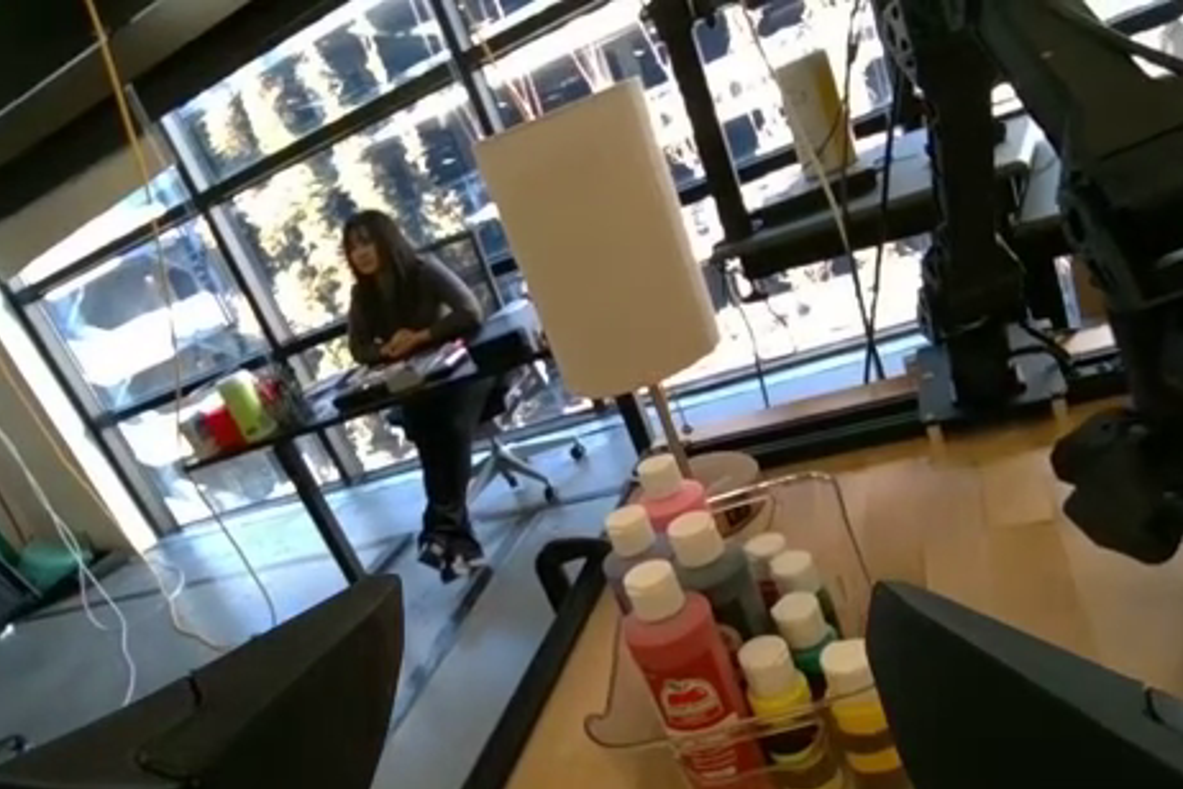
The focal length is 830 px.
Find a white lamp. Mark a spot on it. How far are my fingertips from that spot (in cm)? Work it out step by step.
Where the fingertips would meet: pixel (632, 614), depth ≈ 11.0 cm
White lamp: pixel (574, 167), depth ≈ 68.2 cm
Forward = object depth - fingertip depth = 68.2 - 11.0 = 57.2 cm
Right of the fingertips ≈ 0.6 cm
Down from the fingertips ≈ -26.8 cm
Total distance = sqrt(forward^2 + right^2 + down^2) = sqrt(57.2^2 + 0.6^2 + (-26.8)^2) = 63.2 cm
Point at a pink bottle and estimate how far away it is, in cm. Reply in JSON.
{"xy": [669, 631], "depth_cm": 43.7}
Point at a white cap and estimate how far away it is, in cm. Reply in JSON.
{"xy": [692, 534], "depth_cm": 46.9}
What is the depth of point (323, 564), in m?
3.57
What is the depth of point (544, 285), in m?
0.74
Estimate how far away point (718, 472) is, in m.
0.84
